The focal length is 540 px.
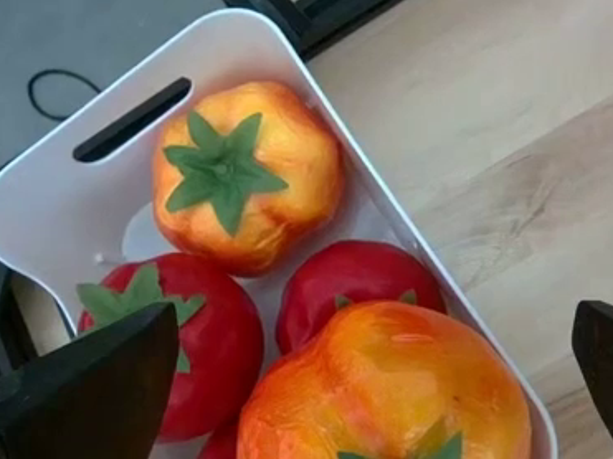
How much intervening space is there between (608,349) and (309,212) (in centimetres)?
12.6

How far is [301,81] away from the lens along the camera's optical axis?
0.200m

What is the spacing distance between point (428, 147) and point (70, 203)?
0.534ft

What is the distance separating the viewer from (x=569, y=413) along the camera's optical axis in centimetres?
22.0

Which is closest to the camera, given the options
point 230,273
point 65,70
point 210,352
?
point 210,352

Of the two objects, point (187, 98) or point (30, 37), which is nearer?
point (187, 98)

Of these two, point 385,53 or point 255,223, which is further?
point 385,53

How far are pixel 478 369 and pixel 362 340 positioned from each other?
30 mm

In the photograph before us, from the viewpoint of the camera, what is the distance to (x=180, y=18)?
1.276m

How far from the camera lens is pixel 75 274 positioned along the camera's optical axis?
0.241 m

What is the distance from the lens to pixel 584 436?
217 millimetres

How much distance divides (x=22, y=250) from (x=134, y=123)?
69mm

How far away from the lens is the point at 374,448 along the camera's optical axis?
4.85 inches

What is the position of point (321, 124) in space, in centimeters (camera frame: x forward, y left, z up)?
(20.6, -0.6, 4.0)

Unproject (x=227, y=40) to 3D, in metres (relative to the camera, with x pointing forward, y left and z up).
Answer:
(0.201, 0.029, 0.070)

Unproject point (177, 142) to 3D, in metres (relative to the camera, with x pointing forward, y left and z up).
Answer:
(0.206, 0.049, 0.033)

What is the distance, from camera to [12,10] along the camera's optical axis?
1.426 metres

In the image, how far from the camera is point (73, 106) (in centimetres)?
132.2

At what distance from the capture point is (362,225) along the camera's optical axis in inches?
9.92

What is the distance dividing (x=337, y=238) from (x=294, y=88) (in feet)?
0.248

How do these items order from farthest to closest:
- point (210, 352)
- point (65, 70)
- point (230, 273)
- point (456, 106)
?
1. point (65, 70)
2. point (456, 106)
3. point (230, 273)
4. point (210, 352)

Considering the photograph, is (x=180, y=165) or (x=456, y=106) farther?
(x=456, y=106)

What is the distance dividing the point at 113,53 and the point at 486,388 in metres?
1.370
